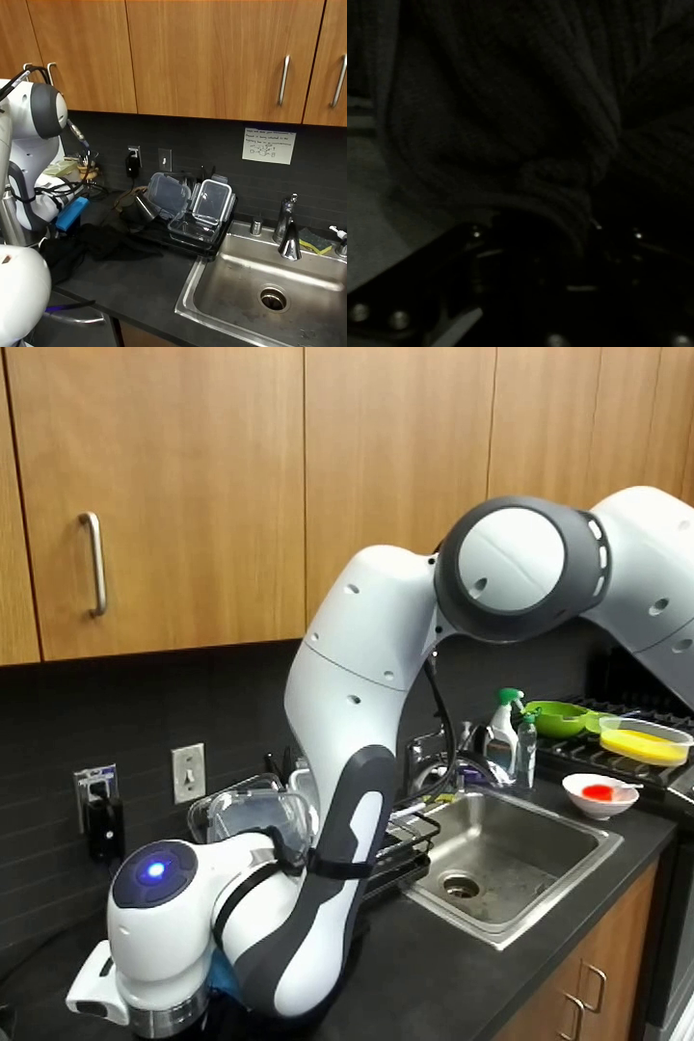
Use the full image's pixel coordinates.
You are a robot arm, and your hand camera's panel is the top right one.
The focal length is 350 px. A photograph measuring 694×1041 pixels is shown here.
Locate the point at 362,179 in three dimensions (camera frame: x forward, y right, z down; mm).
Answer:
(192, -91, 3)

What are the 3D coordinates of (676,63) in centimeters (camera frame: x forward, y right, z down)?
(14.5, 5.9, -4.2)

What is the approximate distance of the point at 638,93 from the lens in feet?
0.485

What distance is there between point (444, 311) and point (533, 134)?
0.228 ft

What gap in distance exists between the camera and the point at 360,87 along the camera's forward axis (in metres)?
0.176

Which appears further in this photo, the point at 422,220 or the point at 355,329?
the point at 422,220

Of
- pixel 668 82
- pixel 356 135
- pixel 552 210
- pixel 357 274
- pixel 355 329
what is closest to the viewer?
pixel 355 329

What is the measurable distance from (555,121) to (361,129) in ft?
0.369

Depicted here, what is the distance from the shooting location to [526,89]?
13.3cm

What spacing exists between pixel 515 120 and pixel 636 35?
0.177ft

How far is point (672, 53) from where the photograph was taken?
144 mm

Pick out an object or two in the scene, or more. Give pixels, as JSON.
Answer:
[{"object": "dark ribbed cloth", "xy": [494, 120]}]

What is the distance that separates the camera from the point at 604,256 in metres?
0.106

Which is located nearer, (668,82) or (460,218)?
(668,82)

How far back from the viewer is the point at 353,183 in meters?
0.194

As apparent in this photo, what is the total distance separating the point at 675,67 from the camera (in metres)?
0.145

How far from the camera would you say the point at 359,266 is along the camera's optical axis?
20.7 cm

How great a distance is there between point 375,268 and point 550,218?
13.8cm
